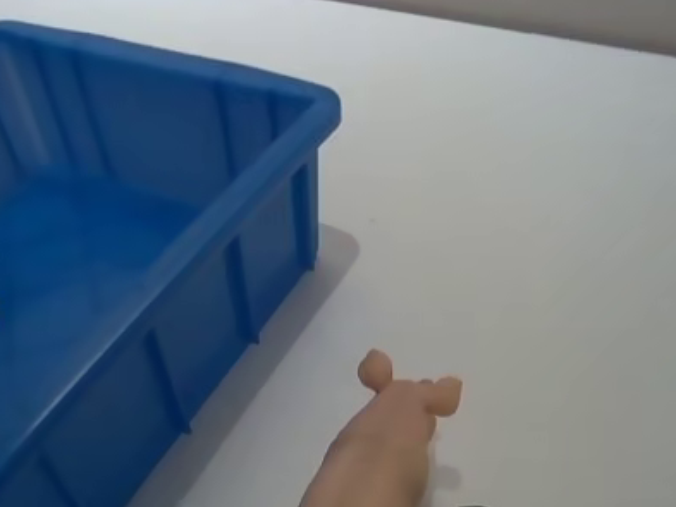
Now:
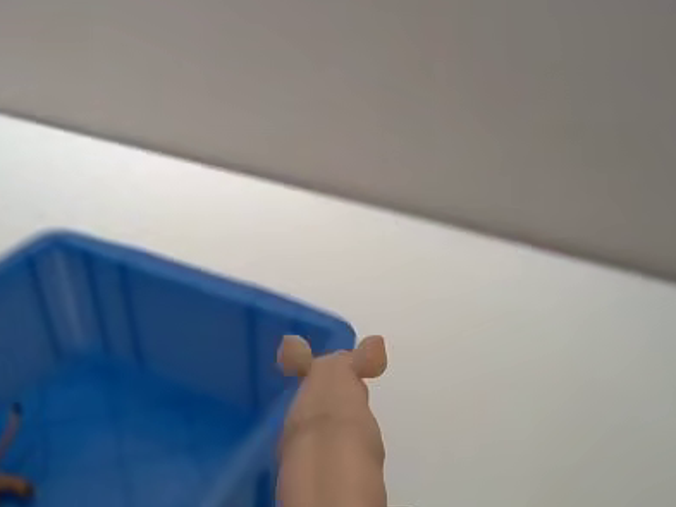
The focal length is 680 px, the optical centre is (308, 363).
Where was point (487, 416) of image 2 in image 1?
[502, 216]
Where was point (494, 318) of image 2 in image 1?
[514, 114]
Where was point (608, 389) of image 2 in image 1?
[644, 181]
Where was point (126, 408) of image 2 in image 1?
[95, 223]
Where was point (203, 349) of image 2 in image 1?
[173, 149]
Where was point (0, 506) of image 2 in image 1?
out of view
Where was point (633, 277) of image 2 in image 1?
out of view
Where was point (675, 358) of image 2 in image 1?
out of view
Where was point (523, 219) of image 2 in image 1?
[551, 4]
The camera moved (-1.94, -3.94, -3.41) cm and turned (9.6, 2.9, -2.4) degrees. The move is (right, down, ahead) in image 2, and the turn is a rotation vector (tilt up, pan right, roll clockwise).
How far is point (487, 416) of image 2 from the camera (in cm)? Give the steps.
Match in image 1: (502, 216)
Lens distortion: small
Without the rotation = (502, 216) rotated by (-9.6, -2.9, 2.4) degrees = (465, 340)
Disparity in y = 340 - 416 = -76 px
Pixels from centre = 340 - 363 = -23 px
Depth = (focal length * move down - pixels from centre * move ahead) / disparity = (680 * (-3.94) - (-23) * (-3.41)) / (-76) = (-2679.2 - 78.43) / (-76) = -2757.63 / (-76) = 36.3 cm
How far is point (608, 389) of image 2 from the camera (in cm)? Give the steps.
Match in image 1: (644, 181)
Lens distortion: small
Without the rotation = (644, 181) rotated by (-9.6, -2.9, 2.4) degrees = (598, 314)
Disparity in y = 314 - 389 = -75 px
Pixels from centre = 314 - 363 = -49 px
Depth = (focal length * move down - pixels from centre * move ahead) / disparity = (680 * (-3.94) - (-49) * (-3.41)) / (-75) = (-2679.2 - 167.09) / (-75) = -2846.29 / (-75) = 38.0 cm
